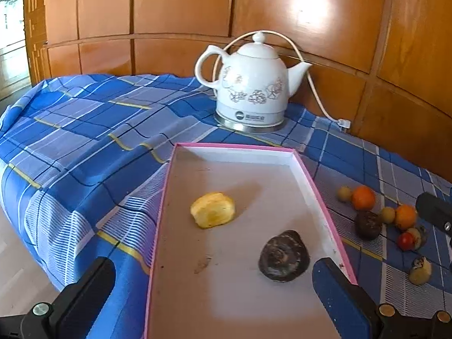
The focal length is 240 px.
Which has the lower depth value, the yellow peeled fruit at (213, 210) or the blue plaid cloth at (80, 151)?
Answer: yellow peeled fruit
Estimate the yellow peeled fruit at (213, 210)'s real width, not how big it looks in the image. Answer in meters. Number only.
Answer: 0.051
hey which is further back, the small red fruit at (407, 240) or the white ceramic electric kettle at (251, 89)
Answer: white ceramic electric kettle
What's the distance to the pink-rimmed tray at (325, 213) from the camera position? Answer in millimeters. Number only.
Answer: 257
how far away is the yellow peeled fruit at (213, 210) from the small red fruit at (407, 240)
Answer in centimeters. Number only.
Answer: 27.8
